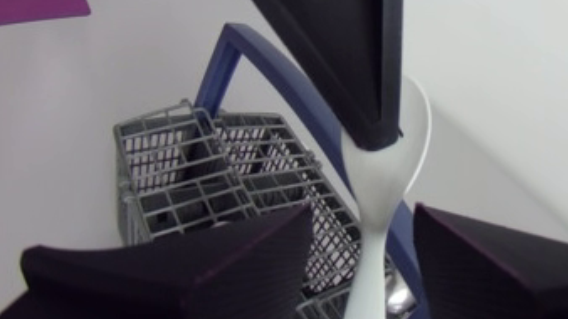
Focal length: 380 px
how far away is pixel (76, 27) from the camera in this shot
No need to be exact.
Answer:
51cm
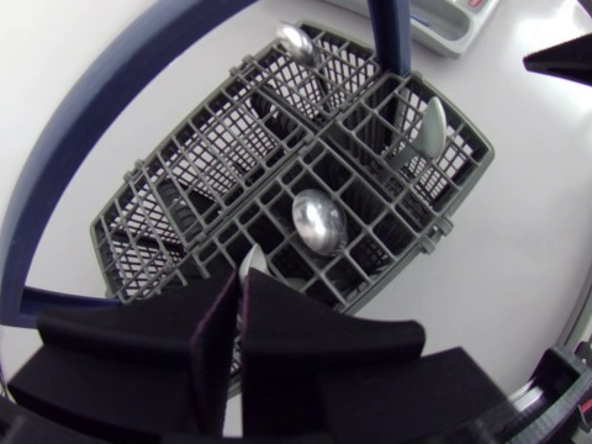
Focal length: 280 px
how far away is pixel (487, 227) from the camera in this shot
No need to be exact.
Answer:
21cm
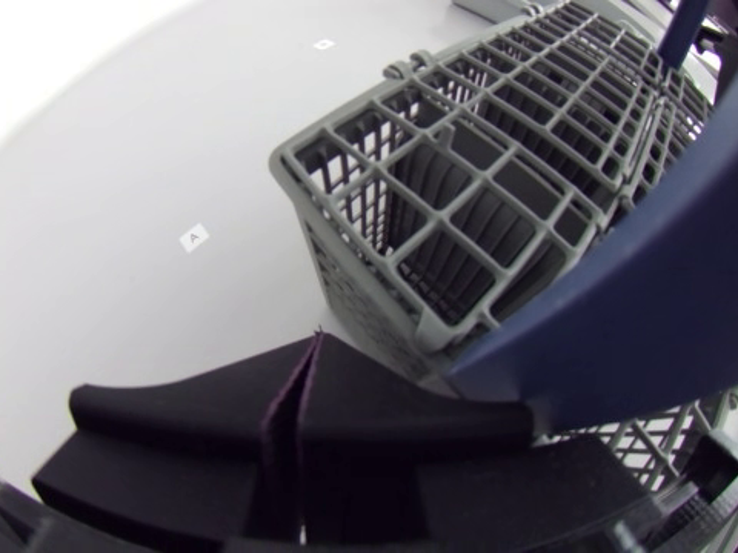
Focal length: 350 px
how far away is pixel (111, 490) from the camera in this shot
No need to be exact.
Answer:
3cm
